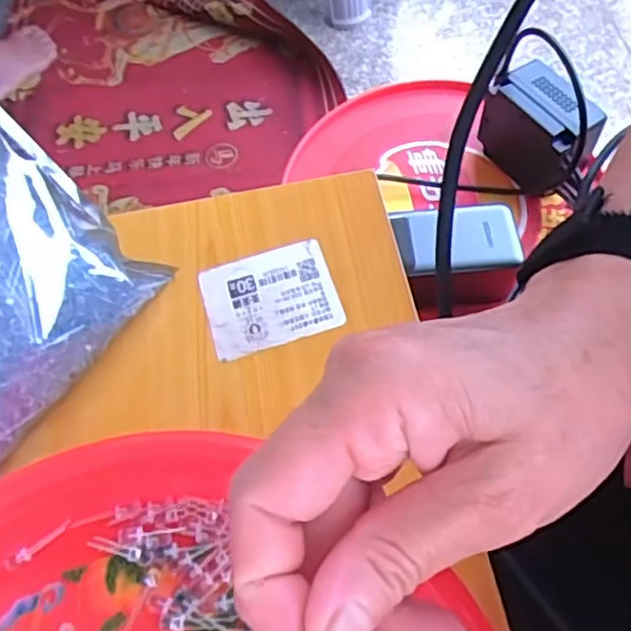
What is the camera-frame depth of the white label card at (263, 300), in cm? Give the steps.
Opposite edges: (207, 320), (333, 281)
True span across the line of sight: about 6.1 cm
Span in the image = sqrt((333 - 207)^2 + (320 - 281)^2) = 132 px
Focal length: about 670 px
Depth = focal length * true span / span in the image = 670 * 6.1 / 132 = 31.0 cm
